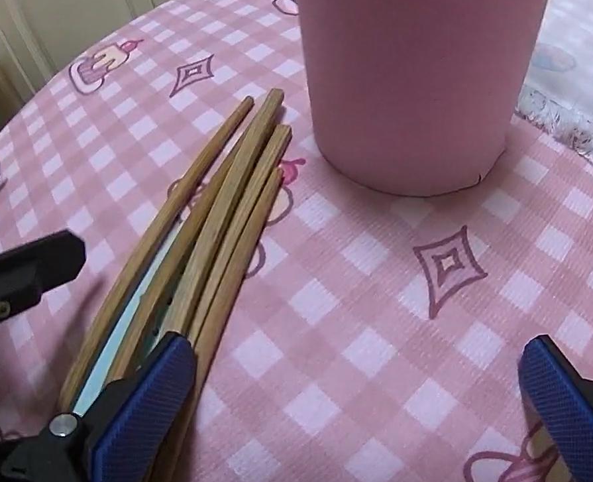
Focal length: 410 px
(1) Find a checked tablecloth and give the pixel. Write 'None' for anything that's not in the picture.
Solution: (x=389, y=315)
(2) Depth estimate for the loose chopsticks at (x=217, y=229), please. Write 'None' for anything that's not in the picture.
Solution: 14.2 cm
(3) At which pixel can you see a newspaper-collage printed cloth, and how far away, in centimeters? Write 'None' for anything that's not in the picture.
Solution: None
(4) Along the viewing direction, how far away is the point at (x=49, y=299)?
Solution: 14.4 cm
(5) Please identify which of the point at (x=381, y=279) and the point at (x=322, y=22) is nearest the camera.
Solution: the point at (x=322, y=22)
